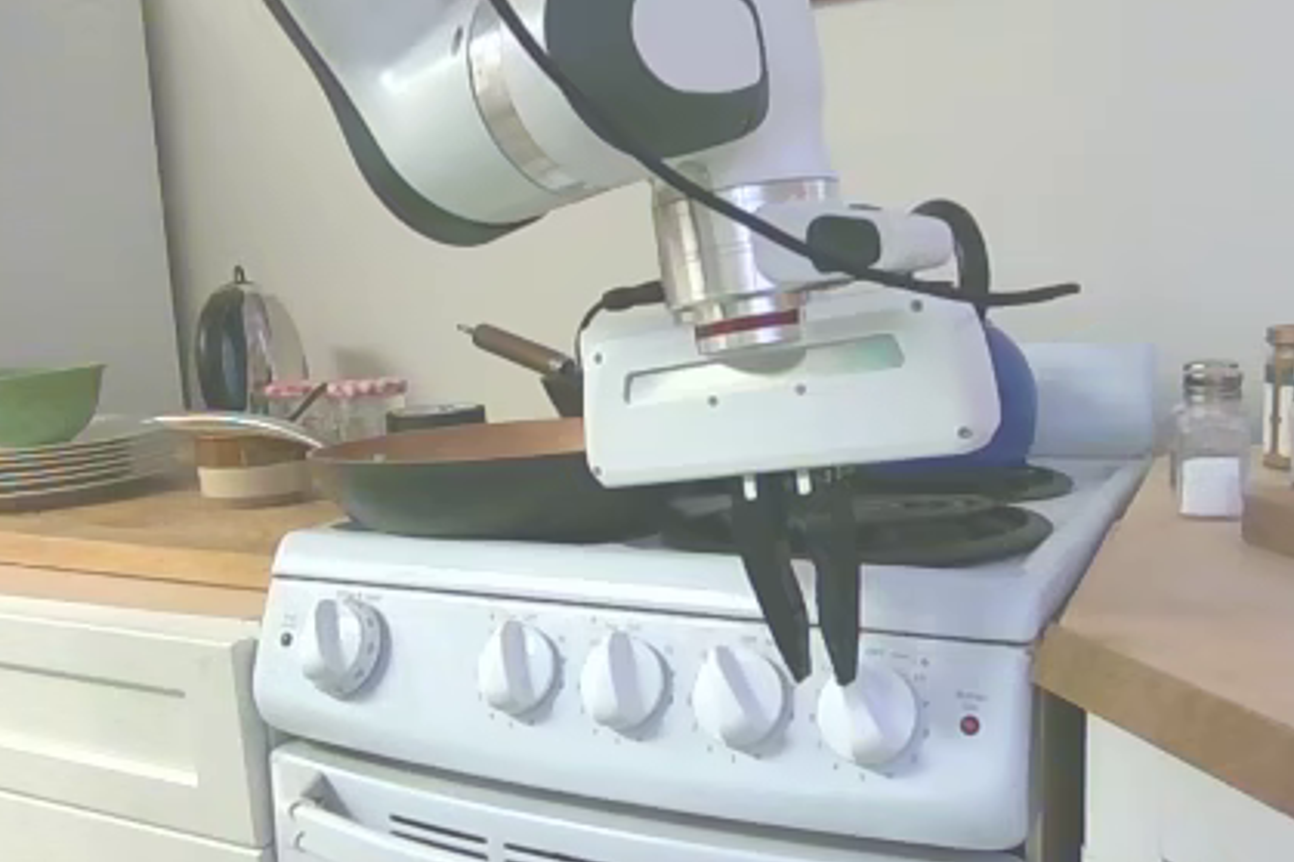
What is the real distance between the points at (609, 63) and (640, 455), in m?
0.205
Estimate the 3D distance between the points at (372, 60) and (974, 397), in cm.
28.7
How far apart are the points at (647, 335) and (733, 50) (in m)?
0.148
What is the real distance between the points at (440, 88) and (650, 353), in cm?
15.8
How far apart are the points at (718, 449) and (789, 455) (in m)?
0.036
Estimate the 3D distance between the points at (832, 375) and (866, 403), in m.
0.020
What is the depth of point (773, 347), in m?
0.545
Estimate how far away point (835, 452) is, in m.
0.533
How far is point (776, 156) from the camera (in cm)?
51.9
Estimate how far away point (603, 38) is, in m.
0.439
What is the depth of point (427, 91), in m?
0.491
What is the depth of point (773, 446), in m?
0.548
